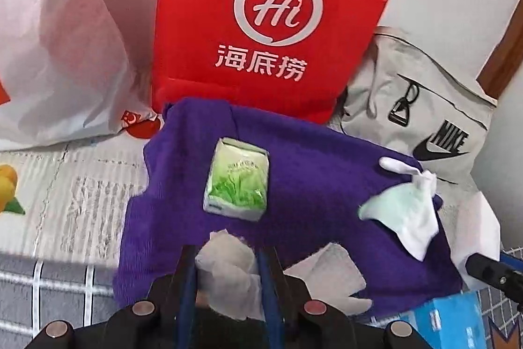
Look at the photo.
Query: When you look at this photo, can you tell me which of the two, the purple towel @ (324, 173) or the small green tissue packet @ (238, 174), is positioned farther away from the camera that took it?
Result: the purple towel
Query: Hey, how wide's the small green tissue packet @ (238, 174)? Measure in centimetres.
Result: It measures about 5.4 centimetres.
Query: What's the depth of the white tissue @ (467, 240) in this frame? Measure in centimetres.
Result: Around 33.0 centimetres.
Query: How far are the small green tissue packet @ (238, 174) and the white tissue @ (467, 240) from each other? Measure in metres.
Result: About 0.390 metres.
